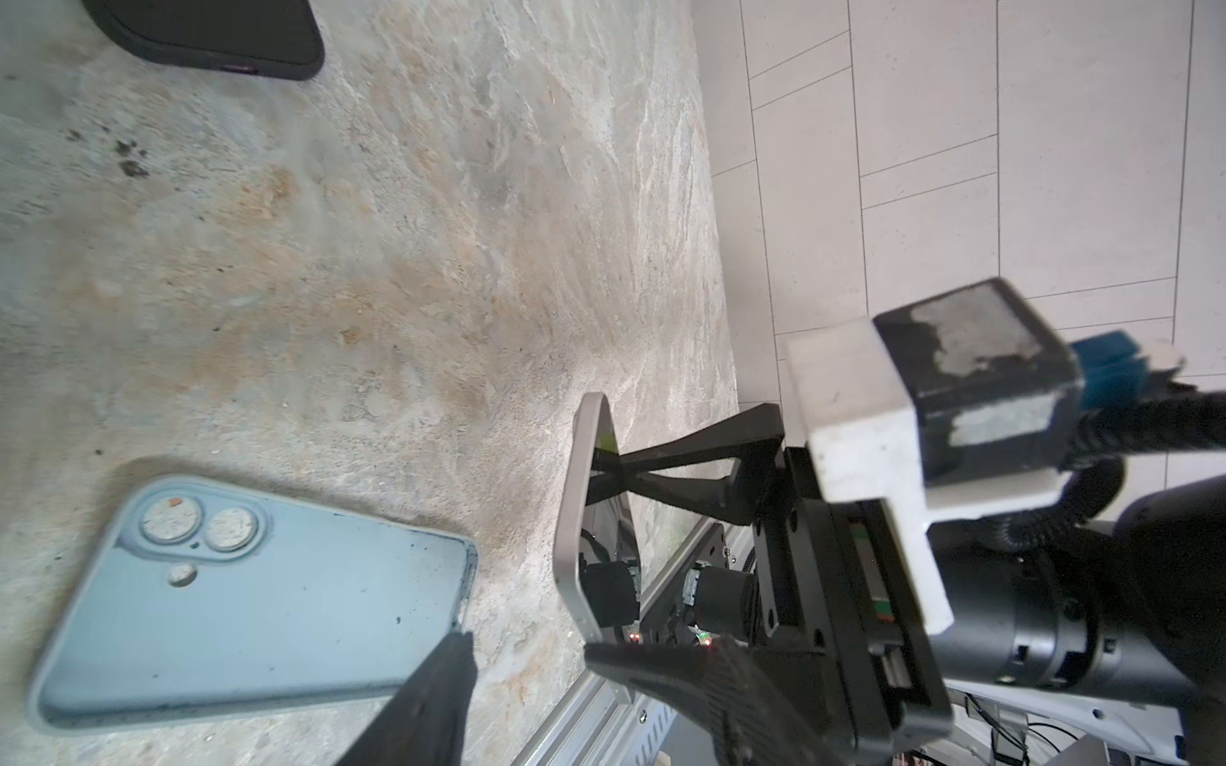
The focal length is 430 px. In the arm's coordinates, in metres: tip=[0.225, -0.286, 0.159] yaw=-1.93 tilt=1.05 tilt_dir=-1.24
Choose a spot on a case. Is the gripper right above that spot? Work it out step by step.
Case: pixel (253, 597)
Going straight down, the gripper lands at: (303, 565)
Offset right in the image ≈ -0.017 m
Offset up in the image ≈ -0.009 m
Image right, in the arm's axes = (cos(yaw), sin(yaw)) = (cos(-1.93), sin(-1.93)) = (-0.352, -0.936)
Image up, in the arm's axes = (-sin(yaw), cos(yaw)) = (0.936, -0.352)
Move = offset right * image right + offset up * image up = -0.017 * (-0.352, -0.936) + (-0.009) * (0.936, -0.352) = (-0.002, 0.019) m
New position = tip + move = (0.225, -0.286) + (-0.002, 0.019) = (0.223, -0.267) m
Distance to move = sqrt((-0.002)^2 + 0.019^2) = 0.019 m
Lined up (within 0.02 m)? 0.019 < 0.02, so yes
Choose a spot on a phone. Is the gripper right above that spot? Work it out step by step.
Phone: pixel (583, 530)
Going straight down, the gripper lands at: (303, 565)
Offset right in the image ≈ 0.033 m
Offset up in the image ≈ 0.020 m
Image right, in the arm's axes = (cos(yaw), sin(yaw)) = (cos(-1.93), sin(-1.93)) = (-0.352, -0.936)
Image up, in the arm's axes = (-sin(yaw), cos(yaw)) = (0.936, -0.352)
Move = offset right * image right + offset up * image up = 0.033 * (-0.352, -0.936) + 0.020 * (0.936, -0.352) = (0.007, -0.038) m
New position = tip + move = (0.225, -0.286) + (0.007, -0.038) = (0.232, -0.324) m
Distance to move = sqrt(0.007^2 + (-0.038)^2) = 0.039 m
Lined up (within 0.02 m)? 0.039 >= 0.02, so no
